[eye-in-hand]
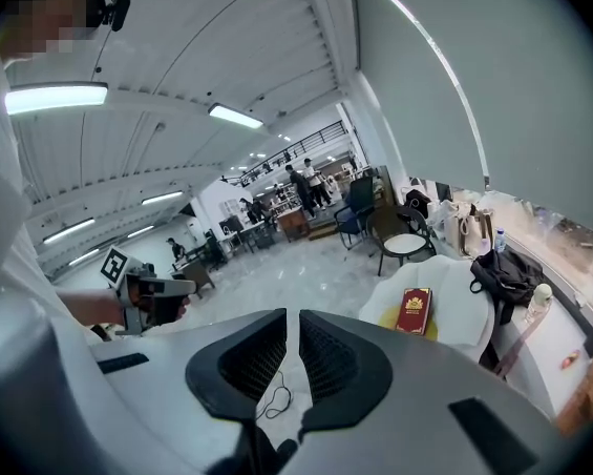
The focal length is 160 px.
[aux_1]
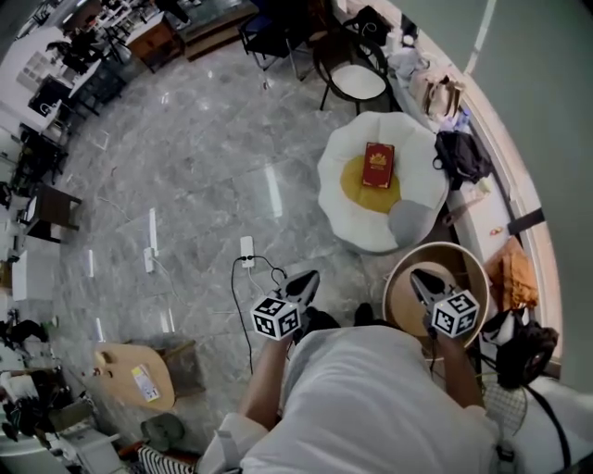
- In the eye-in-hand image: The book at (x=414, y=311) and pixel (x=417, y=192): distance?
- 1.30 m
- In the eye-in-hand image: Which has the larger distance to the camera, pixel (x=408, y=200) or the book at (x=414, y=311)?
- pixel (x=408, y=200)
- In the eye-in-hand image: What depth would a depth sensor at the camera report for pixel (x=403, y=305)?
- 0.84 m
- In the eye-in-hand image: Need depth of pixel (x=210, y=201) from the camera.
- 4.28 m
